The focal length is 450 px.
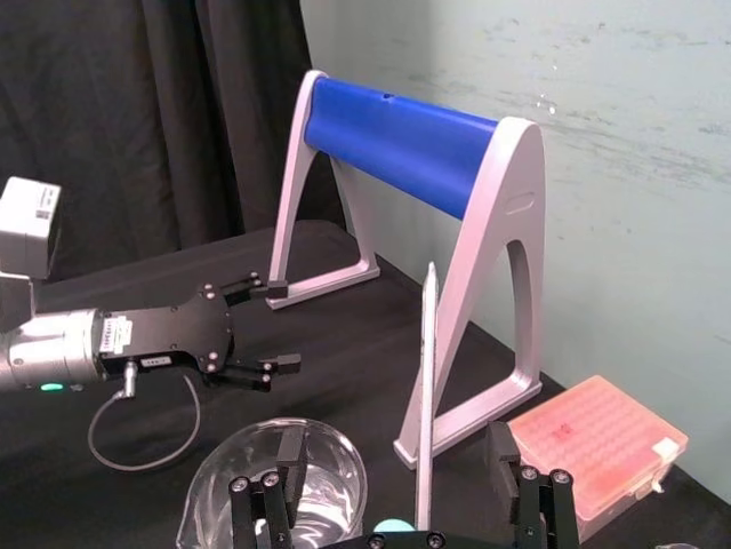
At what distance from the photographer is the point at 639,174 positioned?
0.583 meters

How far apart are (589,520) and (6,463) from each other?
1.551 feet

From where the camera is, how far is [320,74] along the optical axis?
46.7 centimetres

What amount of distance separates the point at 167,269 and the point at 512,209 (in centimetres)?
54.5

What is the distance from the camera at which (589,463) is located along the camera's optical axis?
32.1cm

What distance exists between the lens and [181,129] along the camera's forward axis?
89.0 centimetres

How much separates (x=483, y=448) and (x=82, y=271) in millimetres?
1130

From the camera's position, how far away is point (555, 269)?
74.7 cm

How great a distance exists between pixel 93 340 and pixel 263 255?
38.1 cm

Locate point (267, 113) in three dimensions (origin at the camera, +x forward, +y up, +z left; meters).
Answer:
(0.844, 0.316, 0.192)

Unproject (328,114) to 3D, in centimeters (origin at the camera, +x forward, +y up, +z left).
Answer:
(45.5, 16.9, 4.2)

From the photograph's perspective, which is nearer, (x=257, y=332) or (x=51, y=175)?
(x=257, y=332)

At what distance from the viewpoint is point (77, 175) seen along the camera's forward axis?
1033mm

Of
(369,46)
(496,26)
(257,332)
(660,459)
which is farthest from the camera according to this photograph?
(369,46)

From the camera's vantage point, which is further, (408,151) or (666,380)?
(666,380)

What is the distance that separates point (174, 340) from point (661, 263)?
597mm

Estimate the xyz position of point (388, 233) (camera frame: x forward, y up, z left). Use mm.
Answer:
(1159, 123, -48)

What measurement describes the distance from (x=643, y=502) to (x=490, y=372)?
0.173 m

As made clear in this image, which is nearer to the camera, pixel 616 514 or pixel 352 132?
pixel 616 514

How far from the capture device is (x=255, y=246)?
2.368ft

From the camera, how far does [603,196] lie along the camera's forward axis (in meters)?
0.634

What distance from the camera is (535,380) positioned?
17.17 inches

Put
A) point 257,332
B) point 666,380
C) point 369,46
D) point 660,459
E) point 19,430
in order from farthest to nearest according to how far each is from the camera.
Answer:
1. point 369,46
2. point 666,380
3. point 257,332
4. point 19,430
5. point 660,459
